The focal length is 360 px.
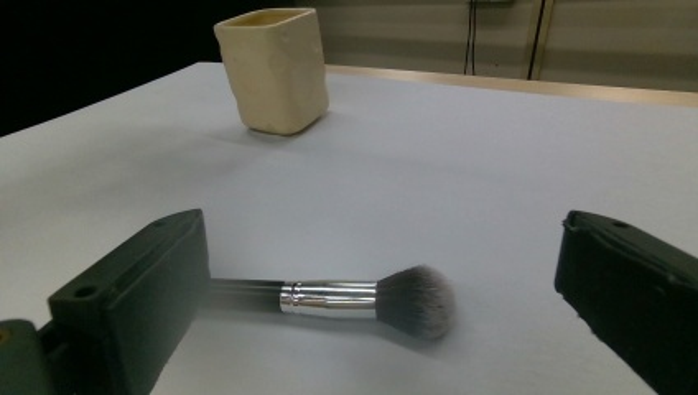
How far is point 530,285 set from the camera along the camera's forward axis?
192 mm

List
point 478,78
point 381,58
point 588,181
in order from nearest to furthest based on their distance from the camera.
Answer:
point 588,181 < point 478,78 < point 381,58

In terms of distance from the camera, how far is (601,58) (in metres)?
1.215

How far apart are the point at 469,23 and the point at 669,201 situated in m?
1.321

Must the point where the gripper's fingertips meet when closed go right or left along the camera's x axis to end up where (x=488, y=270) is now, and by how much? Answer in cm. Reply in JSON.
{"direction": "right", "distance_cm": 7.1}

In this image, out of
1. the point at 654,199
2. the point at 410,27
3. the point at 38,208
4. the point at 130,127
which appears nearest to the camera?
the point at 654,199

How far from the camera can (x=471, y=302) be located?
18.8 centimetres

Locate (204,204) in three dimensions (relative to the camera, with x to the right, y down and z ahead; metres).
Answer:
(-0.116, 0.007, 0.289)

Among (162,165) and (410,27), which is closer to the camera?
(162,165)

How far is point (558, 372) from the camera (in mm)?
154

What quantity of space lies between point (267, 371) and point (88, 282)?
13.2cm

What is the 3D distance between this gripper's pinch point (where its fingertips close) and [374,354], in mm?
91

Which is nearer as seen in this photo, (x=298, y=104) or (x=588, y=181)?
(x=588, y=181)

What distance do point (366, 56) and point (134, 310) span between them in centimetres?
171.7

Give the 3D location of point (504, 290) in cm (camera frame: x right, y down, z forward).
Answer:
(8.4, 5.0, 19.2)

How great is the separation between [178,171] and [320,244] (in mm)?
182

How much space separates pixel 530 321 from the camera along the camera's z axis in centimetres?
17.5

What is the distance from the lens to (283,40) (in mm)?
316

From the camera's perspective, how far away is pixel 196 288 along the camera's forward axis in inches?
3.20

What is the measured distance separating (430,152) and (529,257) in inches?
5.33

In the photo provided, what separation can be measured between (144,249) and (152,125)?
434 millimetres

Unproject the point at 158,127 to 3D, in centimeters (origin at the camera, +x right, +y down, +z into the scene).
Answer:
(-23.1, -8.4, 43.4)

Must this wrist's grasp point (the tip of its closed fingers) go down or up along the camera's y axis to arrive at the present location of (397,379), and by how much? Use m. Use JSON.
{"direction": "down", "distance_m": 0.076}

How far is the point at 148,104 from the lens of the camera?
0.510 m

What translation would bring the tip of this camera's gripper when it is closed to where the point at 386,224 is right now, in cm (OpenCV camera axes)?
(1.7, 1.3, 13.3)

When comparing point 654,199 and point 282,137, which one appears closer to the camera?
point 654,199

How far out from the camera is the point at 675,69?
1.137 meters
